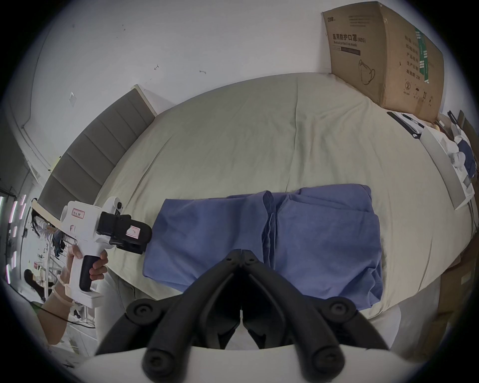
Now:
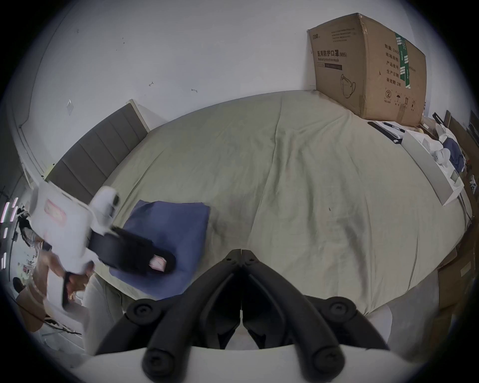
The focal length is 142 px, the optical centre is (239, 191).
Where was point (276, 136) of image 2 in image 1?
[296, 120]
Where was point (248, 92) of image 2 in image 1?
[260, 73]
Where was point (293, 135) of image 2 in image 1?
[314, 120]
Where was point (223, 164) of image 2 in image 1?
[240, 149]
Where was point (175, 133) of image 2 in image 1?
[185, 116]
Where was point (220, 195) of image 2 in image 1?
[240, 183]
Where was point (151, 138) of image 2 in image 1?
[159, 122]
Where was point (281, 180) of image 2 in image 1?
[305, 169]
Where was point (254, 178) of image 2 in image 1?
[276, 165]
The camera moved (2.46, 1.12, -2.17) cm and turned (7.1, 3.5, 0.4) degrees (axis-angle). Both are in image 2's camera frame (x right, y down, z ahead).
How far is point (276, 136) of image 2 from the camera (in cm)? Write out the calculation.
Same point in image 1: (296, 120)
Lens distortion: too large to triangulate
Depth by eye ≈ 40.1 cm
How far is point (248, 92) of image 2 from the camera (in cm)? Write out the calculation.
Same point in image 1: (260, 73)
Lens distortion: too large to triangulate
Depth by eye ≈ 88.2 cm
